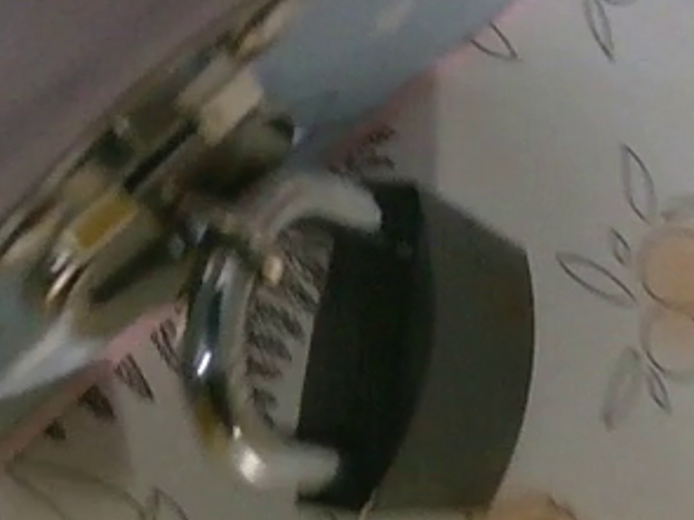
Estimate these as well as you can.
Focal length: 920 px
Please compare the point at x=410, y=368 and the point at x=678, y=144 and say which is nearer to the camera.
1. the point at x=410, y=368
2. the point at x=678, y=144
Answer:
1.
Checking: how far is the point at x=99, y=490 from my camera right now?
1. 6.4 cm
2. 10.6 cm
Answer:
2.
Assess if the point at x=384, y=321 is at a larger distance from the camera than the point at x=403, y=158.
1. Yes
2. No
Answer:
2.
